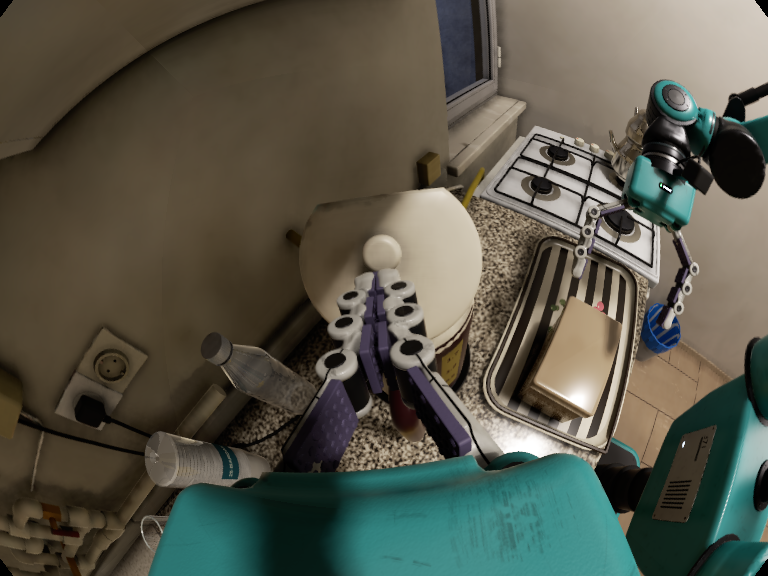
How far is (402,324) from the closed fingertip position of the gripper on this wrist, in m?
0.04

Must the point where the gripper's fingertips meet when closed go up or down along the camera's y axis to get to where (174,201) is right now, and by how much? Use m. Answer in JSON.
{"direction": "up", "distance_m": 0.102}

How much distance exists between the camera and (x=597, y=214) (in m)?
0.24

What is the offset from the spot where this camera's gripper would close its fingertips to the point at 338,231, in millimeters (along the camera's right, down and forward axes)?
(-29, -45, 37)

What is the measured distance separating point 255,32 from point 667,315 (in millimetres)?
551

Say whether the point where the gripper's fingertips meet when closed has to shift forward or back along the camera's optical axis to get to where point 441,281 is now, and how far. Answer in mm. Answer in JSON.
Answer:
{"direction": "forward", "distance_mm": 41}

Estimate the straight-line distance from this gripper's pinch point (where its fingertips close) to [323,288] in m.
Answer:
0.07

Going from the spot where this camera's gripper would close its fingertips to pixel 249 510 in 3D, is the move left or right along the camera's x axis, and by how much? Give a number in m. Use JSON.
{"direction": "left", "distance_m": 0.021}

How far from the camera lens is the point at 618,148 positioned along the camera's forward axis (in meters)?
0.55

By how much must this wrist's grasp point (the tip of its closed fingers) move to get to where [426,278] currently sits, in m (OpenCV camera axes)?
(0.031, -0.014, 0.040)

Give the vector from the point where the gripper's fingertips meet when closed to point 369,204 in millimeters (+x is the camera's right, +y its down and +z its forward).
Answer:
(-7, -62, 31)

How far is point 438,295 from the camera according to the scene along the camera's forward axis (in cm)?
19.4

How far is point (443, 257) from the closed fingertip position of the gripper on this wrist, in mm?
61

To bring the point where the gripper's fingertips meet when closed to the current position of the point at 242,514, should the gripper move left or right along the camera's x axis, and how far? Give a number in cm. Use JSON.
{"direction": "left", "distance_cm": 2.2}

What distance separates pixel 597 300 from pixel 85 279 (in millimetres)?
770

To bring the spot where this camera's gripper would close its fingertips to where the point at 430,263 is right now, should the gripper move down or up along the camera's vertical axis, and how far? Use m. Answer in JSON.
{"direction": "up", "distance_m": 0.024}

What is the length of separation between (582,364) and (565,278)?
237 millimetres

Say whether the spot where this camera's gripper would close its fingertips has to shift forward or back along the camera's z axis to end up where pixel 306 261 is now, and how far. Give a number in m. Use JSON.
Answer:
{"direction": "forward", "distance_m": 0.050}

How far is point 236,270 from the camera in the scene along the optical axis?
0.35 metres

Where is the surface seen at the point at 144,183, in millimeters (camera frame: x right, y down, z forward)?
(-245, -107, 202)
